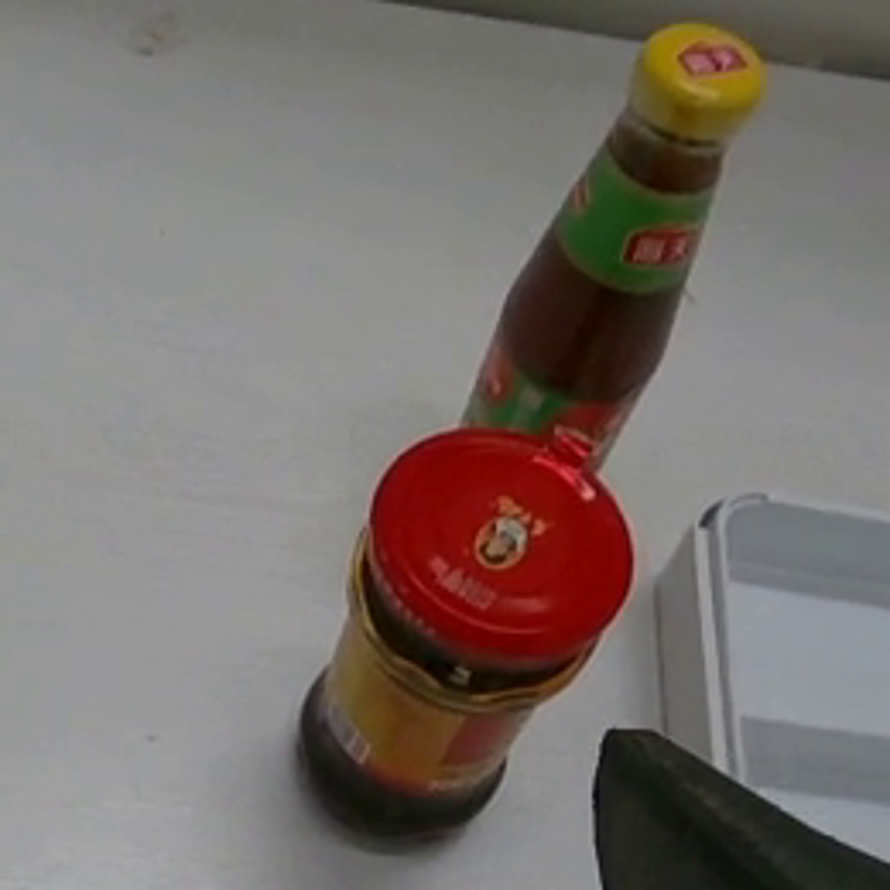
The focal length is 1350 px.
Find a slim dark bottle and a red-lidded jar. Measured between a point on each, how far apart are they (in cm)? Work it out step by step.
Slim dark bottle: at (587, 316), depth ≈ 39.7 cm
Red-lidded jar: at (487, 576), depth ≈ 31.8 cm
Difference across the image ≈ 9.0 cm
Depth difference = 39.7 - 31.8 = 7.9 cm
Straight-line distance = √(difference across the image² + depth difference²) = √(9.0² + 7.9²) = 12.0 cm
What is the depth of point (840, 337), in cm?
56.6
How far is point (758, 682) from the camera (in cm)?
46.2
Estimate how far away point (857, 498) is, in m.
0.52
